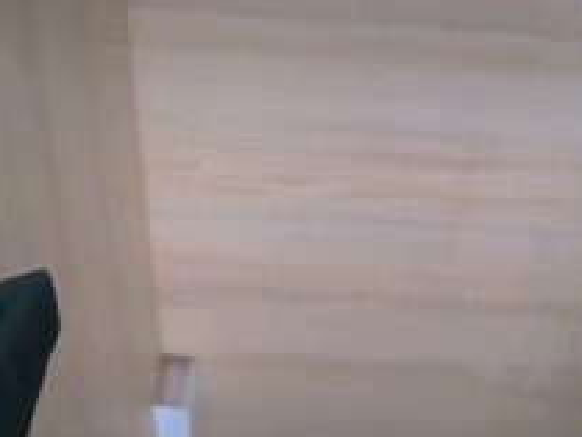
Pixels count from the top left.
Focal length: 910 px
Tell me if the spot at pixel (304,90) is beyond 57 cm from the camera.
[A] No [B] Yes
[B] Yes
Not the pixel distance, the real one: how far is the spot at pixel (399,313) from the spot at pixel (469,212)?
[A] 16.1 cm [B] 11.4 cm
[A] 16.1 cm
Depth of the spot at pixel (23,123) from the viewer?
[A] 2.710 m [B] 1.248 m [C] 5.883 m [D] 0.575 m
[D] 0.575 m
